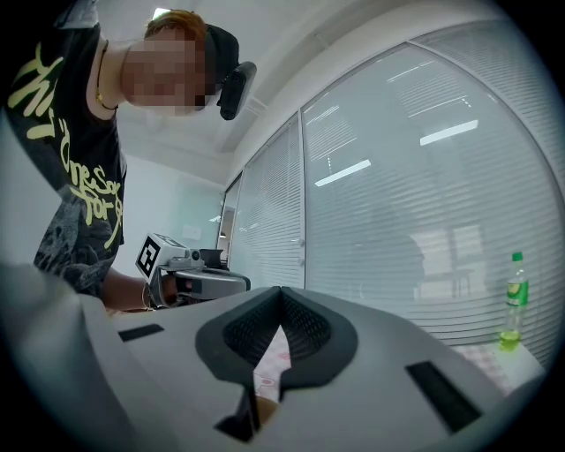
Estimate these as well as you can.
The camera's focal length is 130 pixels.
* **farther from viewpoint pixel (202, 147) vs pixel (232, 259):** Pixel (202, 147)
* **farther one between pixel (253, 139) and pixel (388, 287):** Pixel (253, 139)
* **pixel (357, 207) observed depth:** 0.51 metres
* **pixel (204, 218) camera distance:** 2.14 metres
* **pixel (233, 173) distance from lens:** 2.23 metres
